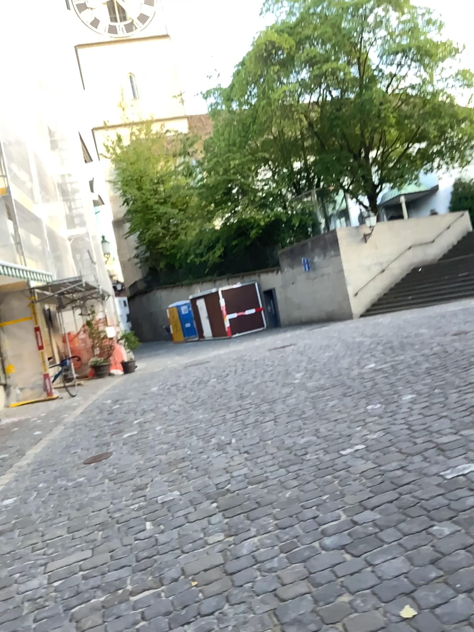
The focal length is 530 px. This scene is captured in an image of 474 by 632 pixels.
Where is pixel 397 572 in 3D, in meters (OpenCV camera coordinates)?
(0.68, 1.11, 2.23)

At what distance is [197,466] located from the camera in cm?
438

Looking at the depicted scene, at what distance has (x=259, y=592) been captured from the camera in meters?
2.35

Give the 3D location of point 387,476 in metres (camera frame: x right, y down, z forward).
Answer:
(0.92, 1.02, 3.21)

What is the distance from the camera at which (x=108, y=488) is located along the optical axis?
435cm

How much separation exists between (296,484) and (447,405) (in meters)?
1.56

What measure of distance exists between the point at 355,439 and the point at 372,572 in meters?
1.79

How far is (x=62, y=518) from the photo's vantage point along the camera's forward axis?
3.94 m

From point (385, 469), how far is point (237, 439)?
5.89 feet

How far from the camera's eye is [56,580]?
2.99 meters

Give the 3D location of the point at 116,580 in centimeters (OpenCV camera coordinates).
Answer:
(-64, 144, 281)

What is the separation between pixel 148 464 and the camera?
479 centimetres

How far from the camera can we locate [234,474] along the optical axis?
13.0ft

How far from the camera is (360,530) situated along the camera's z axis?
2.65 metres

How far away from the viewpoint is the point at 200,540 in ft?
9.87
